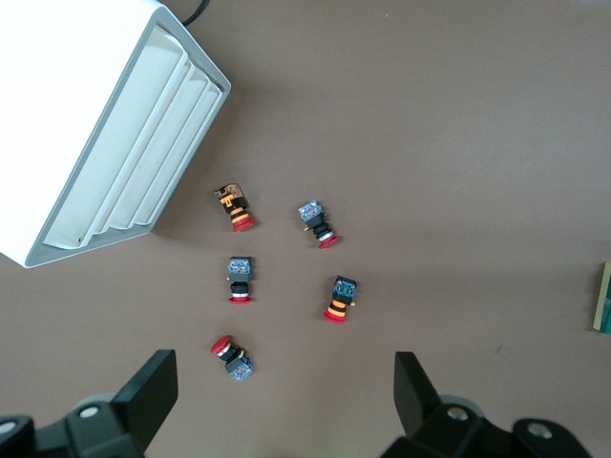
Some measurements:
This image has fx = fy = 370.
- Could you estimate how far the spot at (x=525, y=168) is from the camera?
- 61.9cm
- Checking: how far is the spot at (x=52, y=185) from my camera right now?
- 34.6cm
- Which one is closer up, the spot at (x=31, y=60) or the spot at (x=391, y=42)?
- the spot at (x=31, y=60)
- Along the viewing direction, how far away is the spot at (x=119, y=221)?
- 52.8cm
